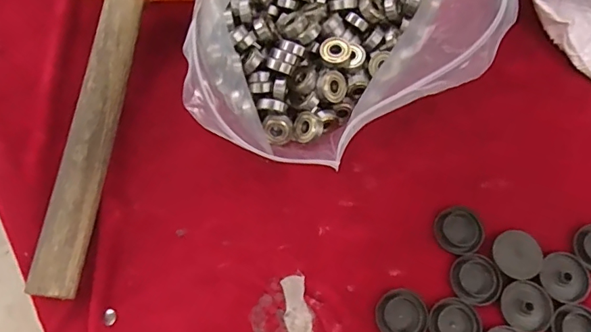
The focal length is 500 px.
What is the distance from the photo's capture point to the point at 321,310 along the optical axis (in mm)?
323

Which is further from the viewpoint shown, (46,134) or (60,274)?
(46,134)

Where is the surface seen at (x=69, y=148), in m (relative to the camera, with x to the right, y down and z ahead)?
(-0.147, -0.012, 0.324)

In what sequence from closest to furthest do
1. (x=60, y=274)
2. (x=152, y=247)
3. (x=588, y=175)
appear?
(x=60, y=274) < (x=152, y=247) < (x=588, y=175)

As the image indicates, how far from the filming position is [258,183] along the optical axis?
35.3 cm

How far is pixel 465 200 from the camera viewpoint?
0.355 m

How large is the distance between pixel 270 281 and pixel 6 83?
0.799ft

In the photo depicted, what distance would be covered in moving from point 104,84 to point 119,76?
15mm

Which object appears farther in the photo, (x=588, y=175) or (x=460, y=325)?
(x=588, y=175)

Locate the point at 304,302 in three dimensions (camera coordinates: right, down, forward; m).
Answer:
(0.006, 0.089, 0.324)

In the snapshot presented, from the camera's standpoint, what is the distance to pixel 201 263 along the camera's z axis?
331 mm

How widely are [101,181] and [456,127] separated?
25.6 cm

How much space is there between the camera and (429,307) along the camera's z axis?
323 millimetres

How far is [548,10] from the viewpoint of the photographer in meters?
0.383

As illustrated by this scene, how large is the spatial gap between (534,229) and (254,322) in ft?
0.665

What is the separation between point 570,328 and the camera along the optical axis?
1.043 ft

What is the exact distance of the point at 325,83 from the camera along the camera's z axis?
33.0 cm

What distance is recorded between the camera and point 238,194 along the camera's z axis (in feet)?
1.150

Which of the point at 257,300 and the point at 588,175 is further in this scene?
the point at 588,175

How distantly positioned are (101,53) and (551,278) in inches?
13.43

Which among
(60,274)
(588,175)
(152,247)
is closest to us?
(60,274)

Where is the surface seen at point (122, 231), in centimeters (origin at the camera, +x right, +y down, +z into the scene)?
(-11.6, 4.4, 33.4)

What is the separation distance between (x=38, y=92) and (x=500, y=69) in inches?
13.80
